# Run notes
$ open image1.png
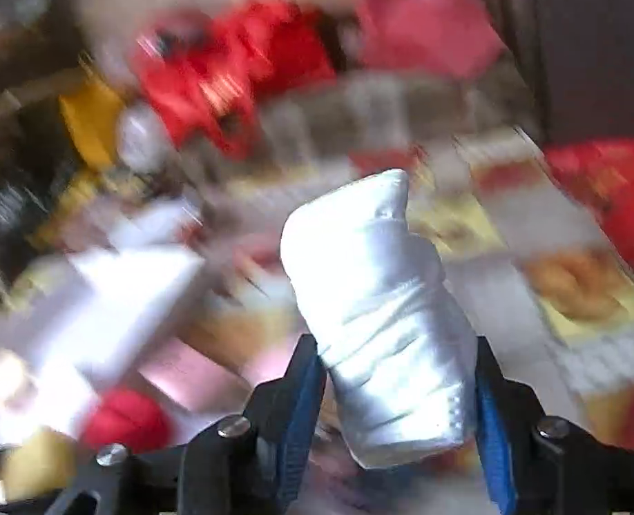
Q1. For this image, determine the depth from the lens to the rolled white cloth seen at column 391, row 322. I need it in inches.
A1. 4.1 in

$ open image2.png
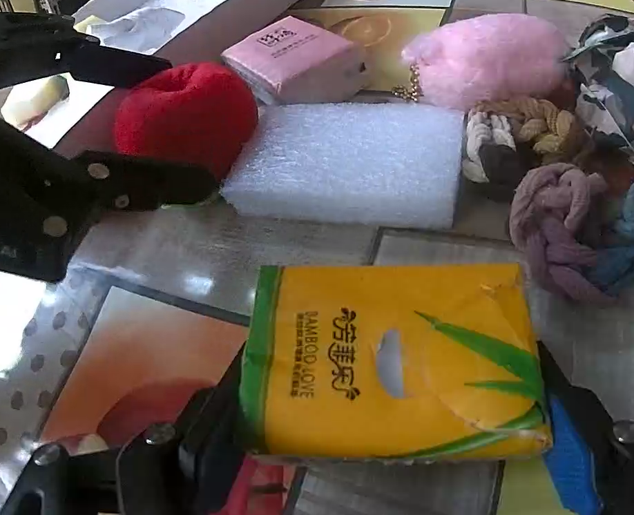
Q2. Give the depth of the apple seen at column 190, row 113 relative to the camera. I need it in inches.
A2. 6.2 in

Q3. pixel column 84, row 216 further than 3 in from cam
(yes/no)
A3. yes

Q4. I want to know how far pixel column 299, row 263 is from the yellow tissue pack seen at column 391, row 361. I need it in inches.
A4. 2.7 in

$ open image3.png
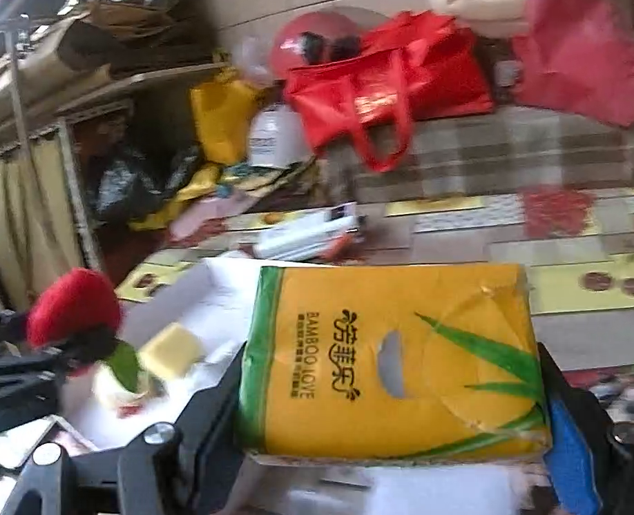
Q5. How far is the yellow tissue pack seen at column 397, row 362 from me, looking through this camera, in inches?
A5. 3.7 in

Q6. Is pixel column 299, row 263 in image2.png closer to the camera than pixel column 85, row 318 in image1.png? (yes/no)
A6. yes

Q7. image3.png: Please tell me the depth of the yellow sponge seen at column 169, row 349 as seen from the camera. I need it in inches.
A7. 15.4 in

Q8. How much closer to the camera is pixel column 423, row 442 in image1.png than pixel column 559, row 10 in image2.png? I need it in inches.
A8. 5.3 in

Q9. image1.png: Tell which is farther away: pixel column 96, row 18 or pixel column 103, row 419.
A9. pixel column 96, row 18

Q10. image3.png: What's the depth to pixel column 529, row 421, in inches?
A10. 3.1 in

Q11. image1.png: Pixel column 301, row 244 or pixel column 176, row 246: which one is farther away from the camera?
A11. pixel column 176, row 246

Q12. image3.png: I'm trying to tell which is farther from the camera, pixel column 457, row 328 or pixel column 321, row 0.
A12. pixel column 321, row 0

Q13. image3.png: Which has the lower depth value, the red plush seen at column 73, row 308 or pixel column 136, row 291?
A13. the red plush seen at column 73, row 308

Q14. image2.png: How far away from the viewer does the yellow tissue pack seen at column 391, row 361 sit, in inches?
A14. 3.7 in

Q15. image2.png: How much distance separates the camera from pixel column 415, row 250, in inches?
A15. 5.8 in

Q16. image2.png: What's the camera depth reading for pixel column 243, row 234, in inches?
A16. 6.7 in

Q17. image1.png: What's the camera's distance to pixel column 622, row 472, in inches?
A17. 2.3 in

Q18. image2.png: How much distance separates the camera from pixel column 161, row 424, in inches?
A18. 3.3 in

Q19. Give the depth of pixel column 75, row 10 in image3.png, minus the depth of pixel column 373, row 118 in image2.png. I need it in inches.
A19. 24.9 in

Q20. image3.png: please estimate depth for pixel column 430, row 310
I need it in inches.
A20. 3.9 in

